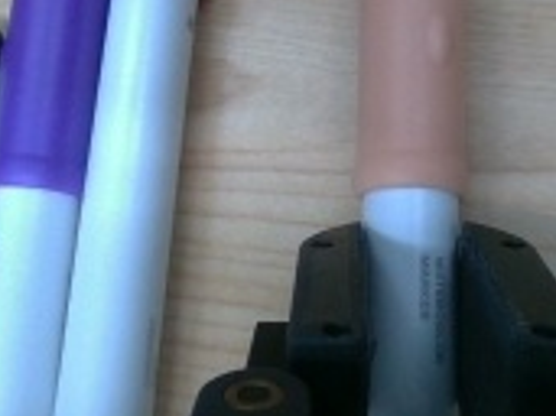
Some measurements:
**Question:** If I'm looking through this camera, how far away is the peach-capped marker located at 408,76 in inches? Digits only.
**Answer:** 3.7

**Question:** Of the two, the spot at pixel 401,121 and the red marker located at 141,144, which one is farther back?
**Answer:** red marker located at 141,144

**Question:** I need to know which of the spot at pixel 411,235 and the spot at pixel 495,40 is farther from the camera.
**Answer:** spot at pixel 495,40

